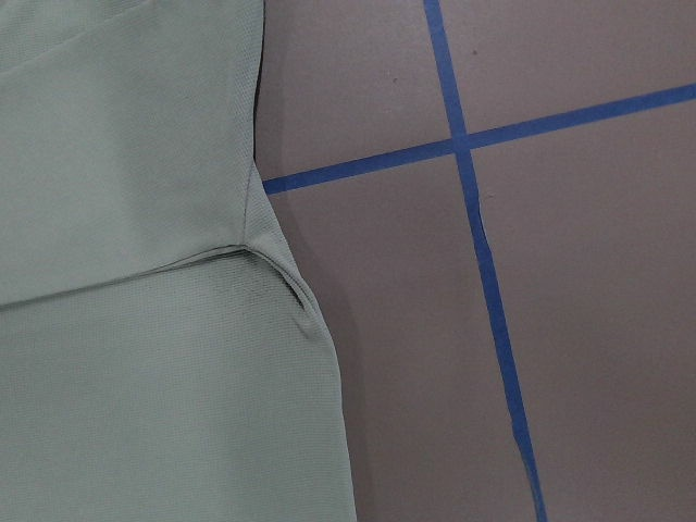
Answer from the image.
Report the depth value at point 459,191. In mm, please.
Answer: 330
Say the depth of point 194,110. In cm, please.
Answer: 34
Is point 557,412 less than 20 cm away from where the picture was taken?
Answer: no
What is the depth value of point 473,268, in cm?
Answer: 33
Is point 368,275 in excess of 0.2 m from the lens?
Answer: yes
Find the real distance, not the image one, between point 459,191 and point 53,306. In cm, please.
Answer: 29
